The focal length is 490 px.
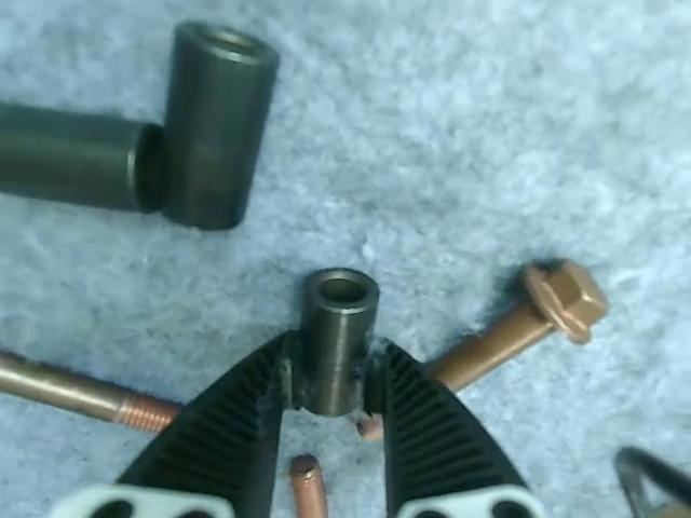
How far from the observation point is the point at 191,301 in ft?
0.405

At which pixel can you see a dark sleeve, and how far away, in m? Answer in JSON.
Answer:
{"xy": [338, 334], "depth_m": 0.105}

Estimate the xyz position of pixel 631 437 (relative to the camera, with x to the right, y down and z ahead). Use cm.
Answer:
(8.0, 5.2, 14.3)

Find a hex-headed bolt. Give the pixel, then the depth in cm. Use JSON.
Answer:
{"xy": [518, 325], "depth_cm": 11.1}

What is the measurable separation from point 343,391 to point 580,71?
0.271 feet

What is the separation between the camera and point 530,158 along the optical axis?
100mm

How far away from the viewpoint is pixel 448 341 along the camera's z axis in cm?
12.6

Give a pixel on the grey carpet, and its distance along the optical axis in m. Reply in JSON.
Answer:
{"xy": [454, 131], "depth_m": 0.097}

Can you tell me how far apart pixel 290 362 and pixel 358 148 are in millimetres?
50

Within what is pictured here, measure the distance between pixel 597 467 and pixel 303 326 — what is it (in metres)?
0.107

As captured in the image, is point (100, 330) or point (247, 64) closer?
point (247, 64)

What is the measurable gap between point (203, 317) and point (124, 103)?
0.180ft

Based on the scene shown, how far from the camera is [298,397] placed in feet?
0.377

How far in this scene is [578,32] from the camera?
3.42 inches

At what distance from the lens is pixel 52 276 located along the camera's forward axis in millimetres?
121

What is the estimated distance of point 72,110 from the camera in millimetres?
98

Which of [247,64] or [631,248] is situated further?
[631,248]

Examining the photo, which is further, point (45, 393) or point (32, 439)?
point (32, 439)

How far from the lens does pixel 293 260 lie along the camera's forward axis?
4.55 inches

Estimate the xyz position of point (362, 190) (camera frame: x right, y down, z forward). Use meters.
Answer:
(0.001, -0.015, 0.105)
